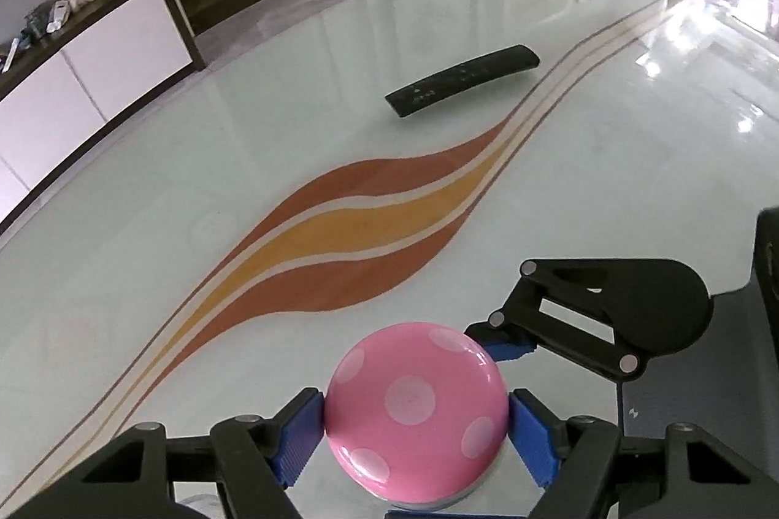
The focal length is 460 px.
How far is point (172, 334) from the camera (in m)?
0.33
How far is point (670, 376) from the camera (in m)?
0.15
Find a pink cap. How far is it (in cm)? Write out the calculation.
Pixel: (417, 399)
Endpoints: (361, 485), (471, 339)
Size in the image = √((471 − 361)² + (485 − 339)²) = 183 px
Actual size ≈ 5.4 cm
Distance = focal length × actual size / size in the image = 460 × 5.4 / 183 = 13.6 cm
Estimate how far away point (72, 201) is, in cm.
43.2
